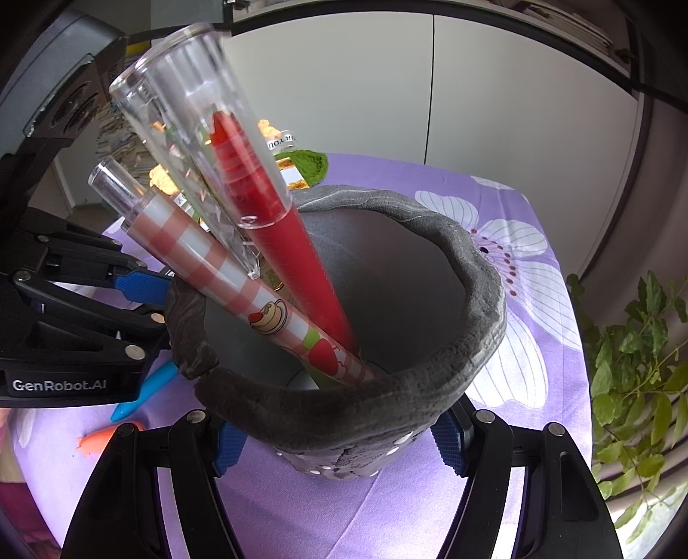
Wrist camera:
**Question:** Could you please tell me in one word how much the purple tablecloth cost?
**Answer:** Unknown

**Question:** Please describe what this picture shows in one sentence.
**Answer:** Black gripper jaws surround a dark grey container holding a few pens, on a table covered with a purple floral cloth, with white cabinets behind and a green plant to the right.

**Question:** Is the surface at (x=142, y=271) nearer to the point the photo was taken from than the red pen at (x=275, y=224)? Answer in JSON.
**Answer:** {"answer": false}

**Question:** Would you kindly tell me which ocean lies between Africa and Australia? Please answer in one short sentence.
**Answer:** The Indian Ocean lies between Africa and Australia.

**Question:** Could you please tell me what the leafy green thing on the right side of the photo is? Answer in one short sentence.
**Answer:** It is a plant.

